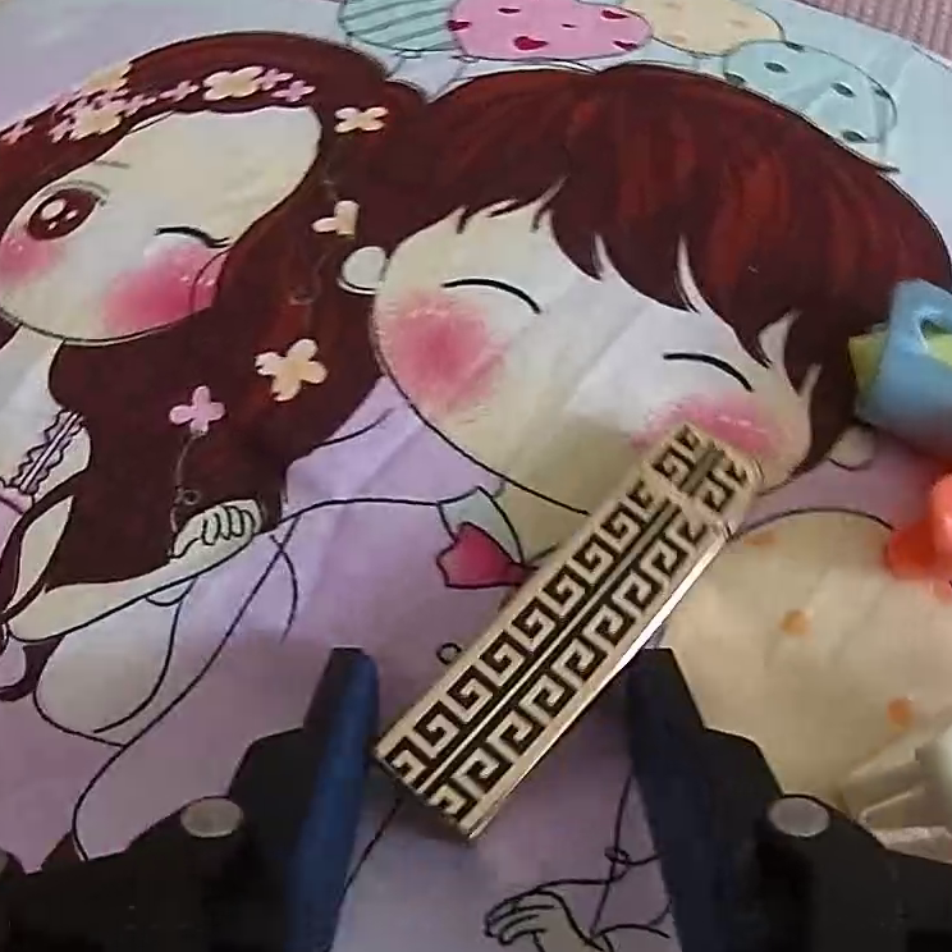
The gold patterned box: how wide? The breadth of the gold patterned box is about 0.020 m.
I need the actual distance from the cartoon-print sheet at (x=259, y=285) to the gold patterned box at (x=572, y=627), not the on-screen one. The distance of the cartoon-print sheet at (x=259, y=285) from the gold patterned box at (x=572, y=627) is about 0.097 m.
